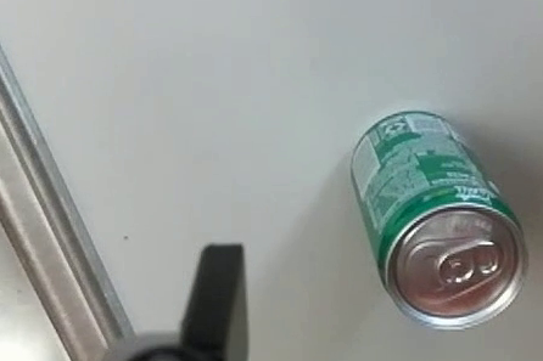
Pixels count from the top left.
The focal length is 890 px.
the can at (x=441, y=224) grasp width: 52 mm.
depth of the can at (x=441, y=224): 330 mm.
